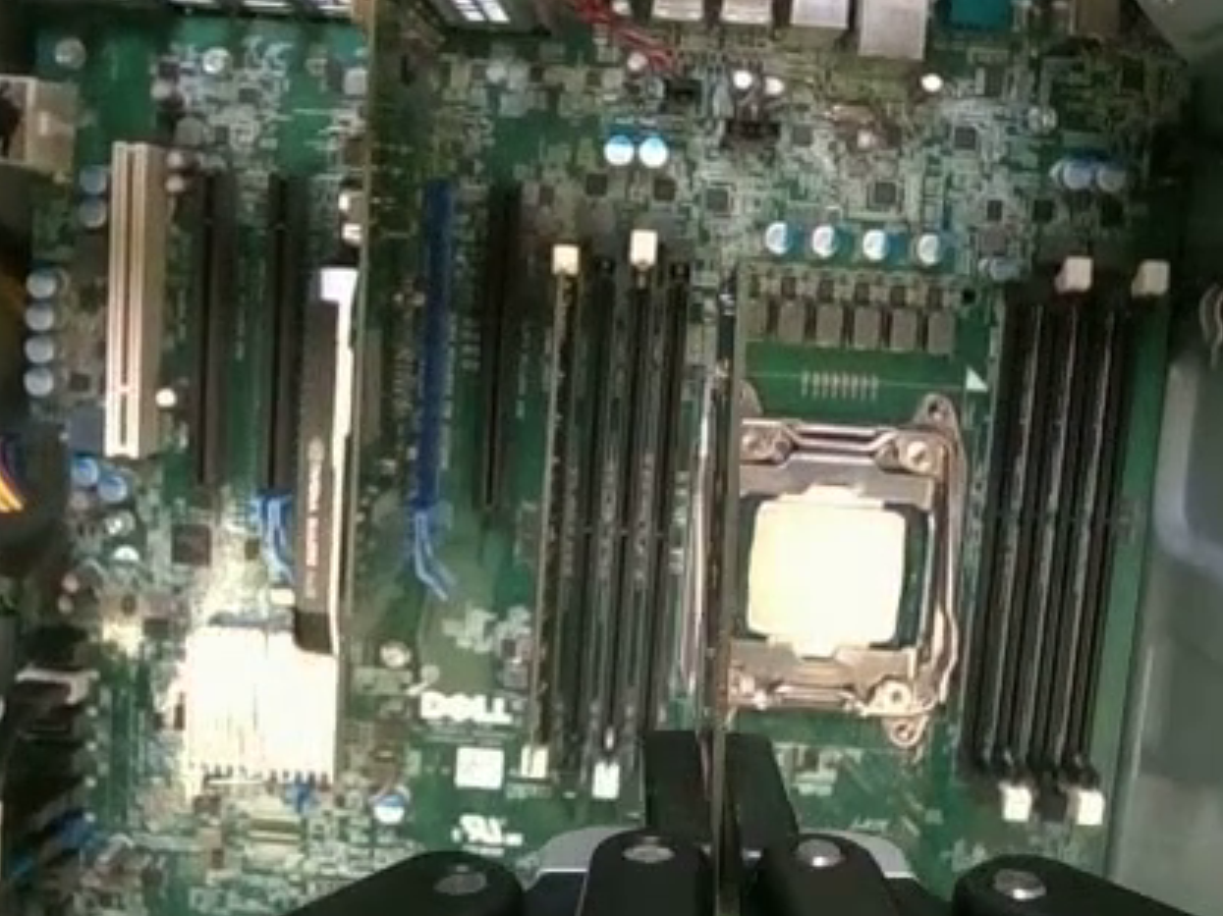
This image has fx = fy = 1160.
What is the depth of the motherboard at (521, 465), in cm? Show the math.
Real size ~ 30.5 cm
Endpoints: (74, 490), (1154, 432)
Apparent size = sqrt((1154 - 74)**2 + (490 - 432)**2) = 1082 px
Distance = focal length * real size / apparent size = 1160 * 30.5 / 1082 = 32.7 cm
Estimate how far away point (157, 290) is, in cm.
32.4
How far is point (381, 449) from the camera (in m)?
0.28
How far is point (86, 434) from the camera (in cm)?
32.7
